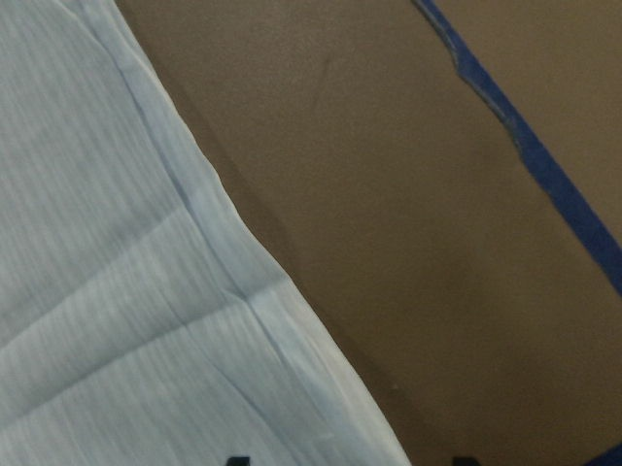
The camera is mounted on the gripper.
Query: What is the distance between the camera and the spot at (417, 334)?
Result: Its depth is about 15.9 cm.
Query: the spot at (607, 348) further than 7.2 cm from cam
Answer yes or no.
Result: Yes
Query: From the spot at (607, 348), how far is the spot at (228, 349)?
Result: I'd say 13.0 cm.
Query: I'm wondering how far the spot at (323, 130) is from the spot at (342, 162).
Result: I'd say 1.5 cm.
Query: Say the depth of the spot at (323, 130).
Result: Somewhere near 17.6 cm.
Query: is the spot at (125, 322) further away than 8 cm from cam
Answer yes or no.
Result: Yes
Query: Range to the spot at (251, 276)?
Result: About 16.8 cm.
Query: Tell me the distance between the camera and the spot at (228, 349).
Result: About 16.4 cm.
